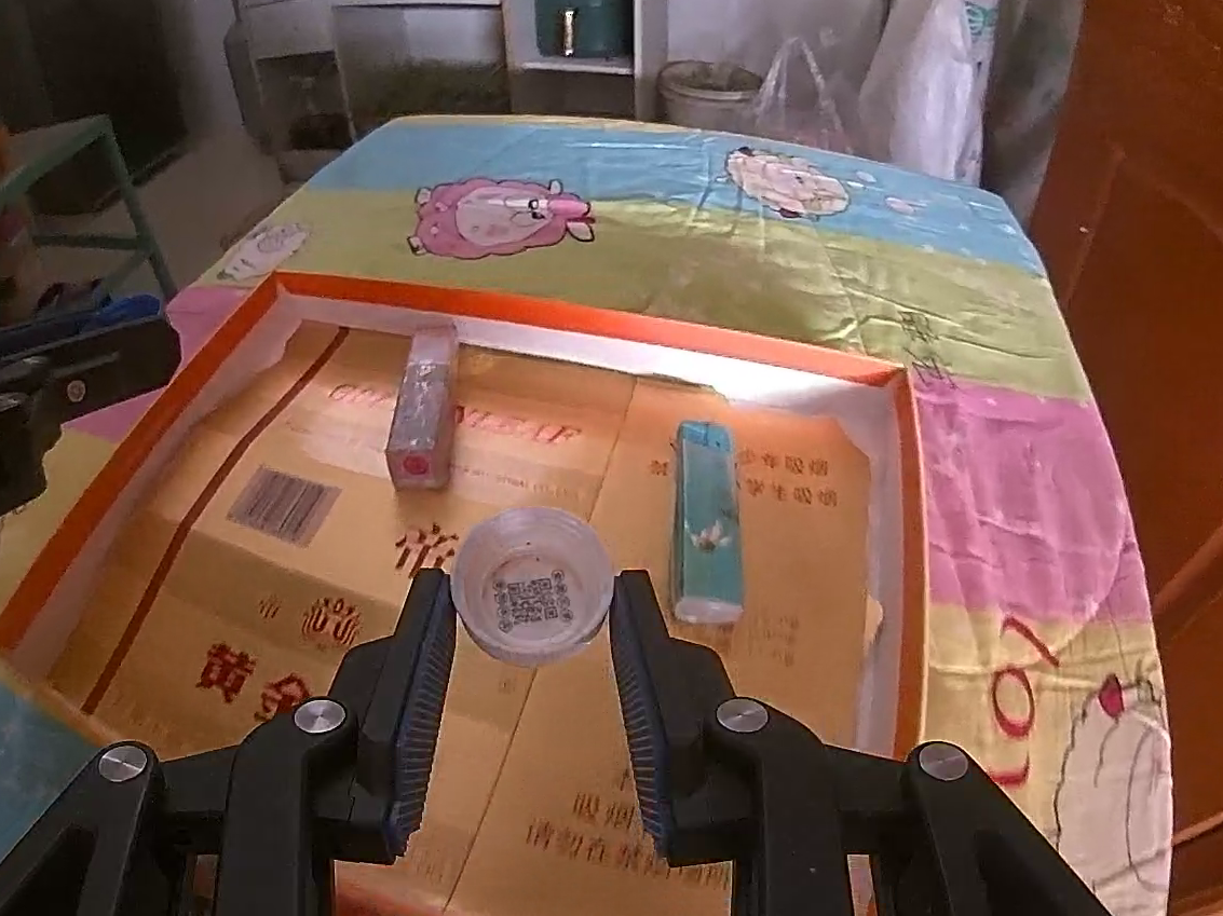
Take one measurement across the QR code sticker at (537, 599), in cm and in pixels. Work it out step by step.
Physical span: about 1.4 cm
Edges: (496, 606), (567, 594)
Span in the image = sqrt((567 - 496)^2 + (606 - 594)^2) = 72 px
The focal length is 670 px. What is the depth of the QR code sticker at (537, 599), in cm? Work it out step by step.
Depth = focal length * physical span / span in the image = 670 * 1.4 / 72 = 13.0 cm
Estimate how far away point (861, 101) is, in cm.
122.9
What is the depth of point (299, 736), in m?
0.070
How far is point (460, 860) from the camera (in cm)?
15.7
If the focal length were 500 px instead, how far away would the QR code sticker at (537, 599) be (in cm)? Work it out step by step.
Depth = focal length * physical span / span in the image = 500 * 1.4 / 72 = 9.7 cm
